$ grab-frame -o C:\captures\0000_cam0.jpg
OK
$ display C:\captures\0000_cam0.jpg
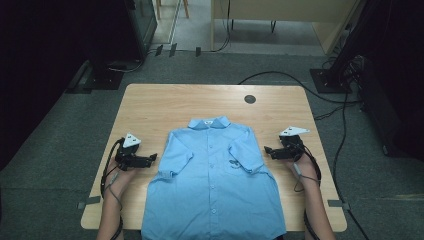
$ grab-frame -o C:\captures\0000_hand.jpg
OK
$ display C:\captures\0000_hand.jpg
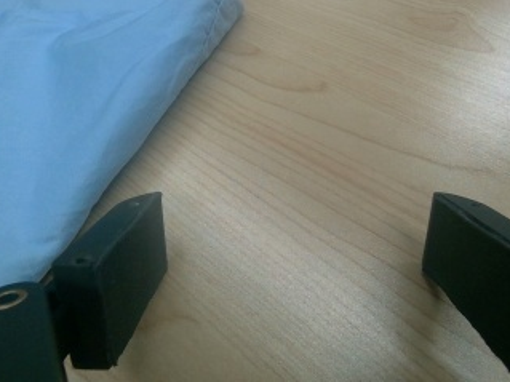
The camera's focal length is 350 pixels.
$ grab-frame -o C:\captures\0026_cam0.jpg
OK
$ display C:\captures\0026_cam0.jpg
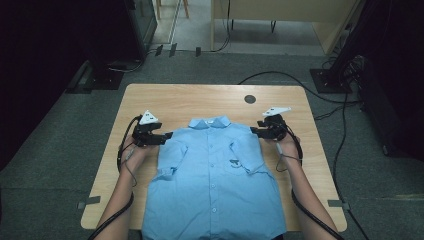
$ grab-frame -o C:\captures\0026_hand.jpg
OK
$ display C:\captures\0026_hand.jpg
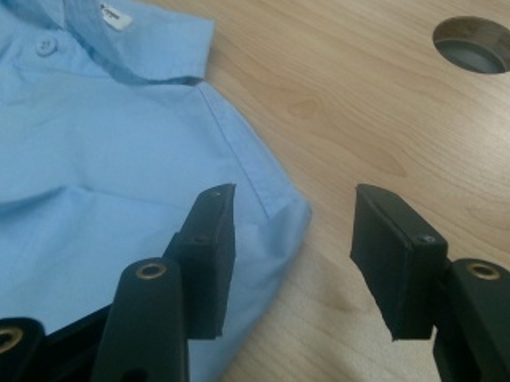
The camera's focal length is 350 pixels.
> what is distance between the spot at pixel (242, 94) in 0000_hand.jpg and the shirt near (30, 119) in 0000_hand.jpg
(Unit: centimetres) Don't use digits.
seven centimetres
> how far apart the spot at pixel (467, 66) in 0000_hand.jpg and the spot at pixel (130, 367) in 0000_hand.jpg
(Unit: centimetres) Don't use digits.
sixteen centimetres
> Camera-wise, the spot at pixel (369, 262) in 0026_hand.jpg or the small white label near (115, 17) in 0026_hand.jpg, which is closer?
the spot at pixel (369, 262) in 0026_hand.jpg
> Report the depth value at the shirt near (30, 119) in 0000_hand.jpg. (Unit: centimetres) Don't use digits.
eleven centimetres
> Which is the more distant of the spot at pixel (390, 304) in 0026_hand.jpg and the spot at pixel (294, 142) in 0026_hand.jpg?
the spot at pixel (294, 142) in 0026_hand.jpg
